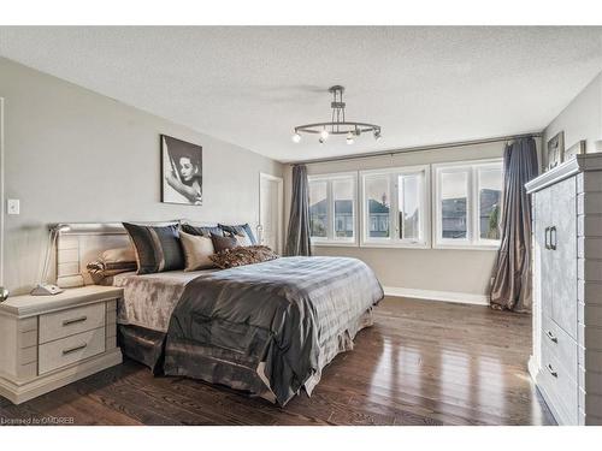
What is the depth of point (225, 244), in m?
3.244
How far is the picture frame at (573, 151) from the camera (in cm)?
287.5
